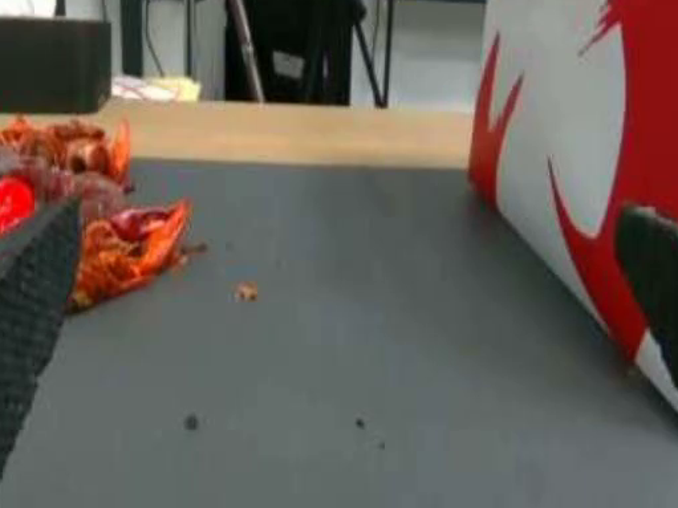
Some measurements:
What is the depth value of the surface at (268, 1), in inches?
105.6 inches.
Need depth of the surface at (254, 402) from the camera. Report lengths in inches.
10.4 inches.
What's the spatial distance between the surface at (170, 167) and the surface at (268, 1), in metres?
2.287 metres.
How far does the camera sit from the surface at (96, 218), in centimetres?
35.0 centimetres.
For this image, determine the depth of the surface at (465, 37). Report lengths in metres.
2.796 metres.
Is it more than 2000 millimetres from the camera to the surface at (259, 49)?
Yes.
